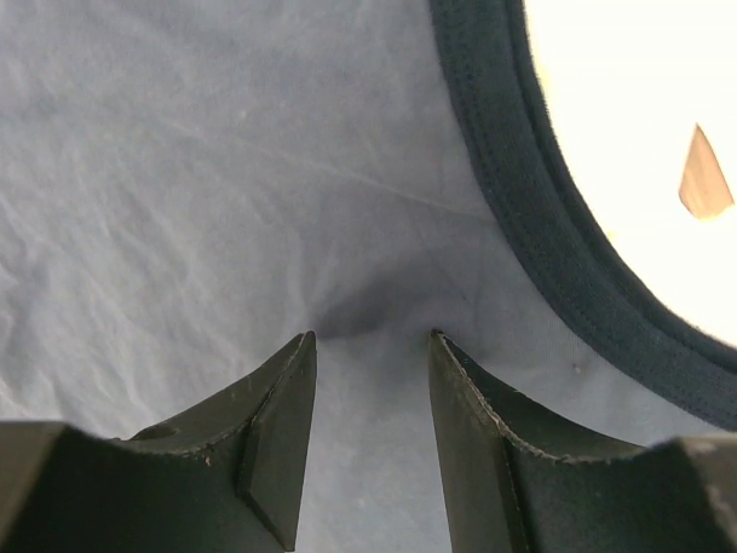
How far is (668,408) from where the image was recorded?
14.1 cm

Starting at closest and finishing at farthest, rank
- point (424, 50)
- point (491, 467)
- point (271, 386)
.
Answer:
point (491, 467) → point (271, 386) → point (424, 50)

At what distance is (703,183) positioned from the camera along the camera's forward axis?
0.118 m

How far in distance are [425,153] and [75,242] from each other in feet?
0.414

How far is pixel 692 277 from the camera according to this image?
126mm

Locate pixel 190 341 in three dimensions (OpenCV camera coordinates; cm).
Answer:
(-6.4, 2.4, 17.2)

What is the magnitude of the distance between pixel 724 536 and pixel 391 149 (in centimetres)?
11.7

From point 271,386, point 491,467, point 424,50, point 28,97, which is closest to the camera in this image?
point 491,467

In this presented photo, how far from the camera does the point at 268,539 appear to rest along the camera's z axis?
85 mm

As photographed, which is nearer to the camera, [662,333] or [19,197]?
[662,333]

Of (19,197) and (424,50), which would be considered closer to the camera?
(424,50)

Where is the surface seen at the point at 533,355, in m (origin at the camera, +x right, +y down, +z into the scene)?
(0.051, 0.024, 0.145)

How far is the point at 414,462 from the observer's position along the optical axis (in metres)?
0.170

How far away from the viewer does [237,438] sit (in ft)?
0.231

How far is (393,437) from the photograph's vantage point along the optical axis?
6.60 inches

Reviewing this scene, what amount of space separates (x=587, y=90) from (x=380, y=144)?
5.4 centimetres

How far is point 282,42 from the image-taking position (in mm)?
129

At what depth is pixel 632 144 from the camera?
4.67 inches

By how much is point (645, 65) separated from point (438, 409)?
99 mm

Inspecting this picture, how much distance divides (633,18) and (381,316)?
0.101 meters

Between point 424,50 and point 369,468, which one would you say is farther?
point 369,468

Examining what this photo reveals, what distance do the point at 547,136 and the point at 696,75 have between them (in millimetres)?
35

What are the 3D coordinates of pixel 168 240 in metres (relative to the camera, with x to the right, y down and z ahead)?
(-0.066, -0.012, 0.159)
